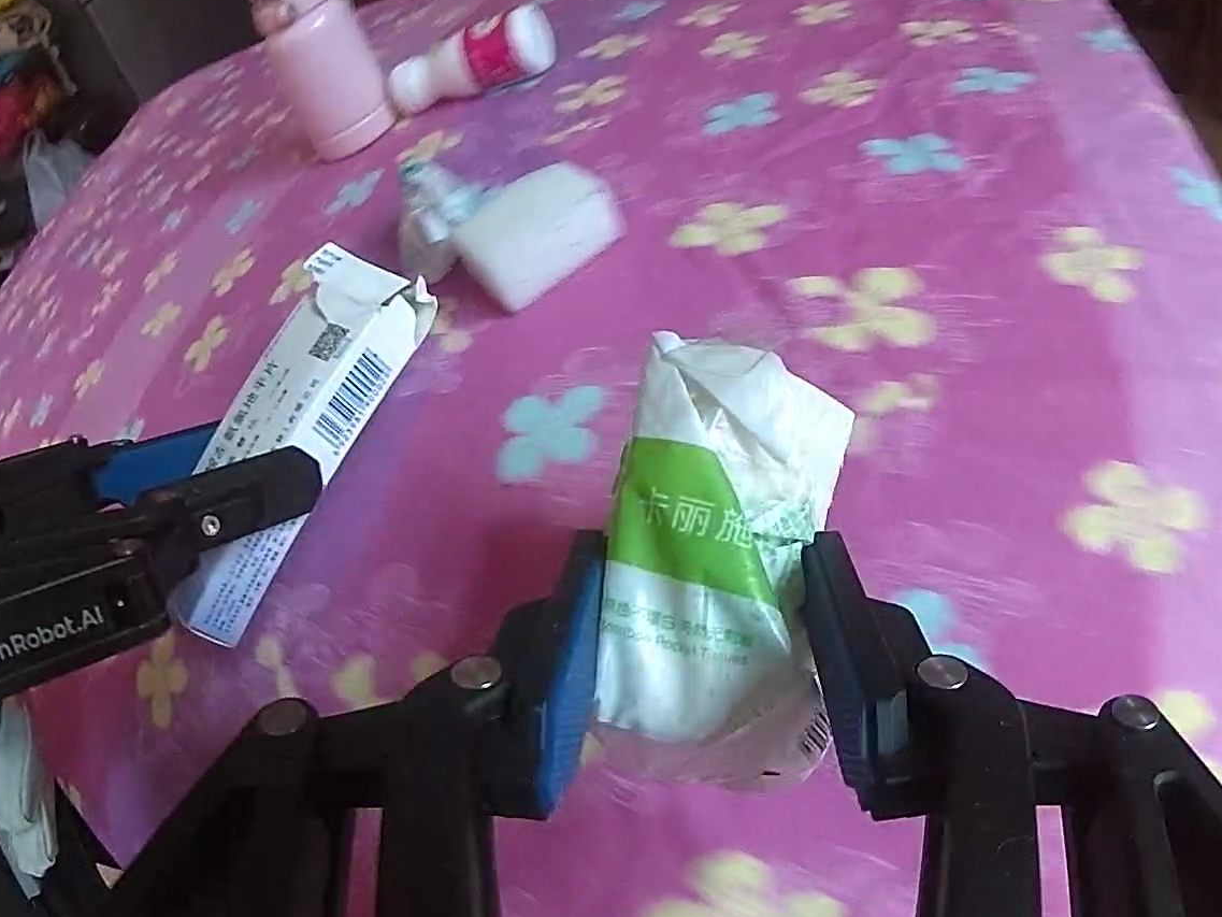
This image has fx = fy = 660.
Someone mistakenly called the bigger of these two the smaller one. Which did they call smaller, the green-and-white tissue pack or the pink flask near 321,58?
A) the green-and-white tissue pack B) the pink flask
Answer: B
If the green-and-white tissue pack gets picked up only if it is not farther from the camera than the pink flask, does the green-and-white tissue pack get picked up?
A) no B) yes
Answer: B
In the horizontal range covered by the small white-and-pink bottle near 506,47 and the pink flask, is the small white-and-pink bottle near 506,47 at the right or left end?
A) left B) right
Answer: B
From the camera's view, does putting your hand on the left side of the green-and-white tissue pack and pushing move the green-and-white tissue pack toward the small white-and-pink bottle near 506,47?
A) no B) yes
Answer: A
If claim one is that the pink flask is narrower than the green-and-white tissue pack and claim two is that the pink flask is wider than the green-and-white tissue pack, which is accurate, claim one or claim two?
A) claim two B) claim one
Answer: A
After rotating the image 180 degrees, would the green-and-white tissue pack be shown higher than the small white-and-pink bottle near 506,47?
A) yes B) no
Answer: A
